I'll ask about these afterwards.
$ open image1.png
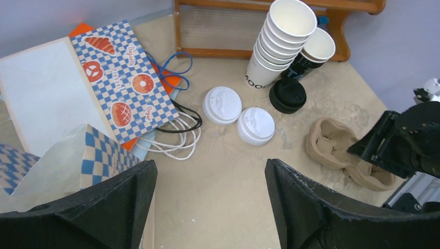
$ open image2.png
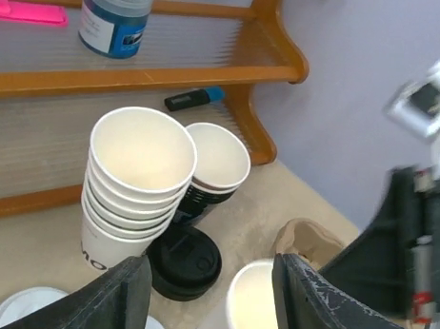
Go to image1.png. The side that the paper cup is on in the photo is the right.
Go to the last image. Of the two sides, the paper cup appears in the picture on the left.
